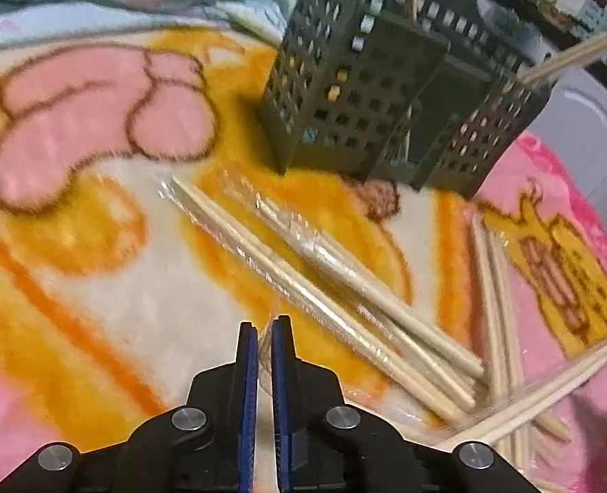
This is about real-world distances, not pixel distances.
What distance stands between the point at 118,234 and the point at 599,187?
1.636 metres

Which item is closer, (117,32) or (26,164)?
(26,164)

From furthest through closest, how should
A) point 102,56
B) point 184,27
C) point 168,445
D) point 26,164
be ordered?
point 184,27
point 102,56
point 26,164
point 168,445

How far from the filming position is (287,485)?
67 mm

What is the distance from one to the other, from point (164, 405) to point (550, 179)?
46.9 cm

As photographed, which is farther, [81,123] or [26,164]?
[81,123]

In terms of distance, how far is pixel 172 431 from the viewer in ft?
0.240

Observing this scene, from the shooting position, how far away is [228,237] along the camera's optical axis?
0.629 feet

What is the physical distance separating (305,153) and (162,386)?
0.515 ft

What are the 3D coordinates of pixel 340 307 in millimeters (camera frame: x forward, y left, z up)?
(193, -17, -28)

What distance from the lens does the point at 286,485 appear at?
6.8 cm

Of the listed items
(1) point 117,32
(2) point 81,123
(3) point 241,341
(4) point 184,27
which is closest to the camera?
(3) point 241,341

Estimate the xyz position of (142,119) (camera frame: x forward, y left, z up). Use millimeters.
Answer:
(224, 91, 73)

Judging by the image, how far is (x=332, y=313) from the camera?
0.188 meters

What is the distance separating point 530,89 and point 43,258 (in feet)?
0.979

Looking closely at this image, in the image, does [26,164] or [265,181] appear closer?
[26,164]

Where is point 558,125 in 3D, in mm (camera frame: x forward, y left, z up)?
(1259, -905, 410)

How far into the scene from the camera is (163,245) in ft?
0.578

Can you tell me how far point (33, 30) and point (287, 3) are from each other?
0.244m

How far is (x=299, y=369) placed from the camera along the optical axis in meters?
0.099

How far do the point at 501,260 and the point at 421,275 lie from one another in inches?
3.58

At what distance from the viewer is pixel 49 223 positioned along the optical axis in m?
0.157

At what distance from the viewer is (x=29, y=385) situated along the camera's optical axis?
0.115 m
